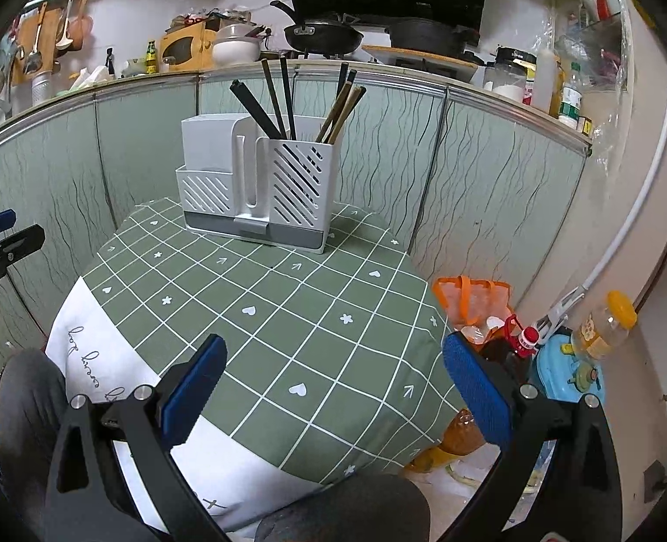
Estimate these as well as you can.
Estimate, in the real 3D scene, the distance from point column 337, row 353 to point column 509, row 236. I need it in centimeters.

67.7

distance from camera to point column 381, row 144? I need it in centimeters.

69.2

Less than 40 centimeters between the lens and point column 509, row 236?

No.

